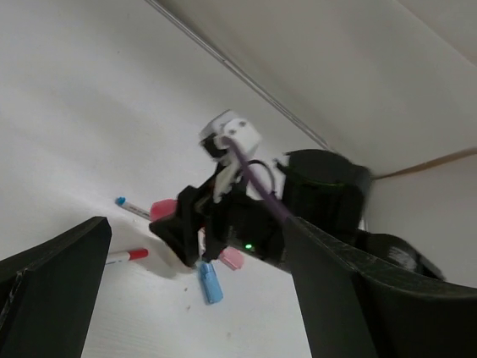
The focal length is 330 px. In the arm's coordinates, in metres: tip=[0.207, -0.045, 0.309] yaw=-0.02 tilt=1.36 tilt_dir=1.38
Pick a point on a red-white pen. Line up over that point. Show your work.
Red-white pen: pixel (137, 254)
Going straight down, the gripper lands at: (32, 287)
Error right in the picture ≈ 0.124 m
Error up in the picture ≈ 0.053 m
Picture right, in the arm's axes = (cos(yaw), sin(yaw)) = (cos(-0.02), sin(-0.02)) = (1.000, -0.020)
Picture up, in the arm's axes = (-sin(yaw), cos(yaw)) = (0.020, 1.000)
Move = error right · picture right + error up · picture up = 0.124 · (1.000, -0.020) + 0.053 · (0.020, 1.000) = (0.125, 0.051) m
New position = tip + move = (0.207, -0.045) + (0.125, 0.051) = (0.332, 0.006) m
Distance to move = √(0.125² + 0.051²) = 0.135 m
Lined up before the move (within 0.02 m)? 0.135 ≥ 0.02, so no
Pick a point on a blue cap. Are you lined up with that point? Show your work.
Blue cap: pixel (207, 273)
Going straight down, the gripper lands at: (32, 287)
Error right in the picture ≈ 0.245 m
Error up in the picture ≈ 0.038 m
Picture right, in the arm's axes = (cos(yaw), sin(yaw)) = (cos(-0.02), sin(-0.02)) = (1.000, -0.020)
Picture up, in the arm's axes = (-sin(yaw), cos(yaw)) = (0.020, 1.000)
Move = error right · picture right + error up · picture up = 0.245 · (1.000, -0.020) + 0.038 · (0.020, 1.000) = (0.246, 0.033) m
New position = tip + move = (0.207, -0.045) + (0.246, 0.033) = (0.453, -0.012) m
Distance to move = √(0.246² + 0.033²) = 0.248 m
Lined up (within 0.02 m)? 0.248 ≥ 0.02, so no
